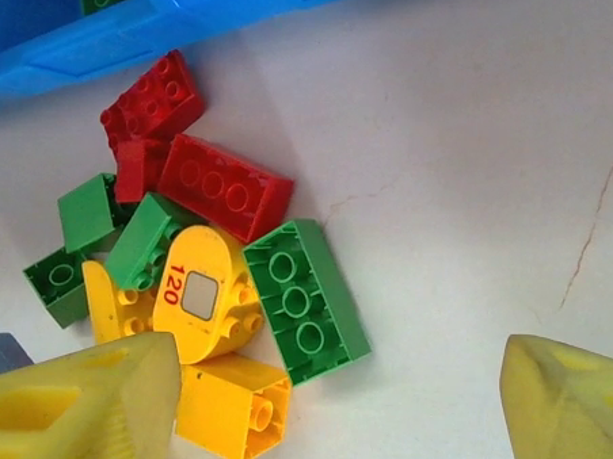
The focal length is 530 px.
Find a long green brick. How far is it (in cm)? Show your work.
Location: (305, 298)
Edge pixels: (279, 228), (333, 368)
Apparent size = sqrt((333 - 279)^2 + (368 - 228)^2) = 150 px
True size: about 6.3 cm
Distance from the camera = focal length * true size / apparent size = 530 * 6.3 / 150 = 22.3 cm
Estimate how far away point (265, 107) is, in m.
0.270
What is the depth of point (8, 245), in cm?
36.2
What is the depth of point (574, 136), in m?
0.200
